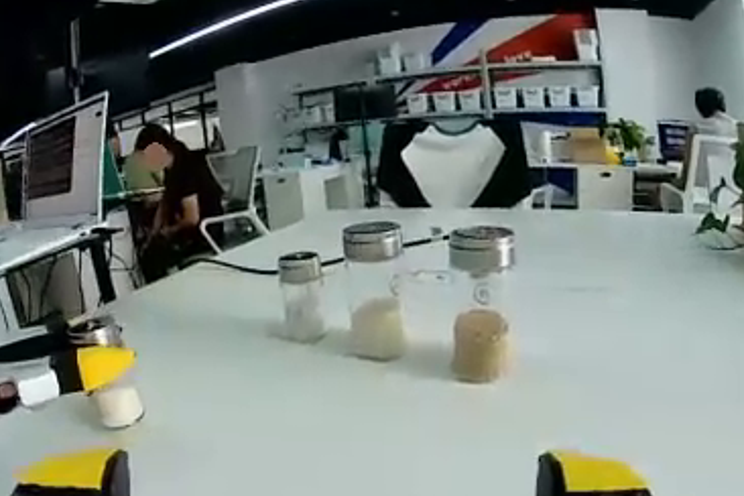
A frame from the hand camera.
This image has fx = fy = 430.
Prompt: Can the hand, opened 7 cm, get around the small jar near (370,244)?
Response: Yes.

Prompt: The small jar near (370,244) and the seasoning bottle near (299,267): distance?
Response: ~9.1 cm.

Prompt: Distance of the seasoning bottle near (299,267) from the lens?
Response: ~42.5 cm.

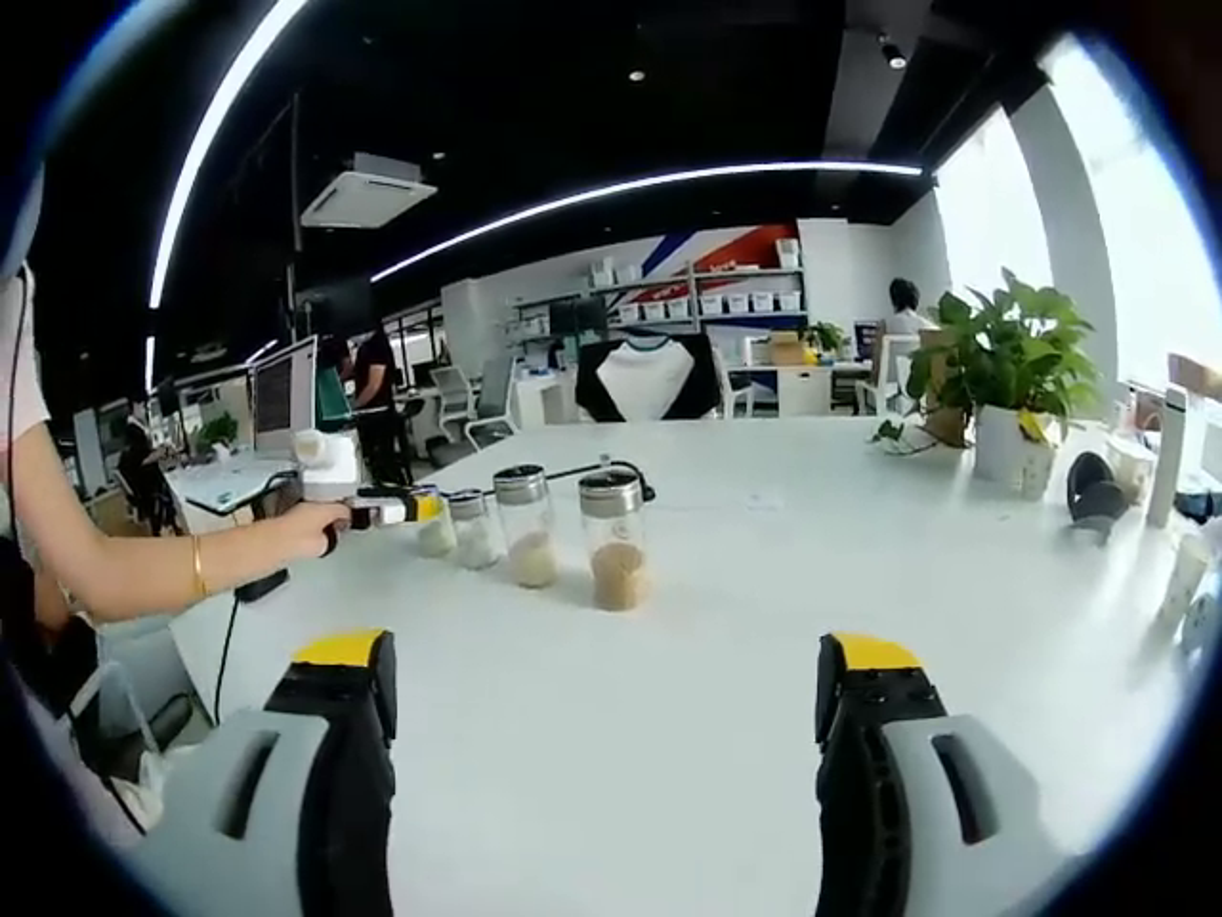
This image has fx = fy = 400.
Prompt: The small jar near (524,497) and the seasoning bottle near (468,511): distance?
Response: ~9.5 cm.

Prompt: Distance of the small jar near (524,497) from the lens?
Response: ~37.9 cm.

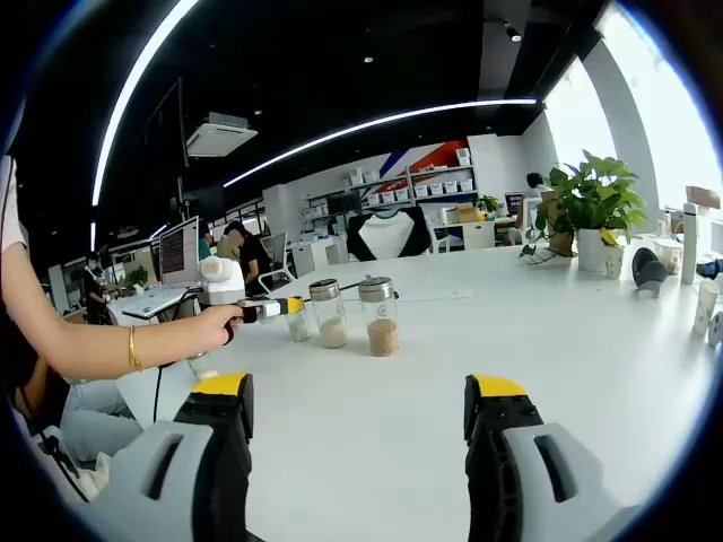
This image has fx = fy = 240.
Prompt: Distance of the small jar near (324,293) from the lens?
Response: ~40.3 cm.

